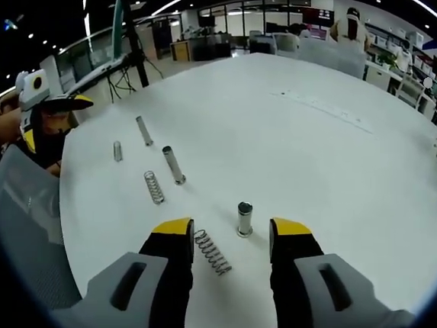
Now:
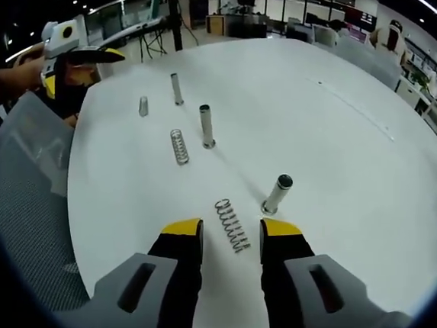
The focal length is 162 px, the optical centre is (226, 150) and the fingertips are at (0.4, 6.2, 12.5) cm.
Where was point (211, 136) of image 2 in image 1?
[180, 173]
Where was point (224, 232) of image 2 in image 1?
[205, 259]
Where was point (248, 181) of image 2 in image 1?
[221, 210]
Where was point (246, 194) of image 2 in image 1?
[221, 222]
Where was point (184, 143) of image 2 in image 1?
[157, 183]
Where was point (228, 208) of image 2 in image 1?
[205, 238]
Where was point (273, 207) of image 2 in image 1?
[247, 229]
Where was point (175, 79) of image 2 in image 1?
[140, 122]
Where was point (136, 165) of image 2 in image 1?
[119, 209]
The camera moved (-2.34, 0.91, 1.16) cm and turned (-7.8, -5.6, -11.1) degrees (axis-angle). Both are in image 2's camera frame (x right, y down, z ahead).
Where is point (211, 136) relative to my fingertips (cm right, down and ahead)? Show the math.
Match in image 1: (180, 173)
Lens distortion: too large to triangulate
Estimated depth ≈ 19.4 cm
Right of the camera = (x − centre x) × depth ÷ focal length = (211 − 226) × 19.4 ÷ 162 = -1.8 cm
Down from the camera = (y − centre y) × depth ÷ focal length = (136 − 150) × 19.4 ÷ 162 = -1.7 cm
Offset = (right, down, depth) − fingertips = (-1.8, -1.7, 19.4) − (0.4, 6.2, 12.5) = (-2.2, -7.9, 6.9) cm
Between the fingers? no
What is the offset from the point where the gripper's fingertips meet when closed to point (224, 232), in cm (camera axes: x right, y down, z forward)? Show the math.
Match in image 1: (205, 259)
Lens distortion: too large to triangulate
Estimated depth ≈ 13.6 cm
Right of the camera ≈ -0.2 cm
Down from the camera ≈ 7.7 cm
Offset = (right, down, depth) − fingertips = (-0.2, 7.7, 13.6) − (0.4, 6.2, 12.5) = (-0.6, 1.5, 1.1) cm
Between the fingers? maybe
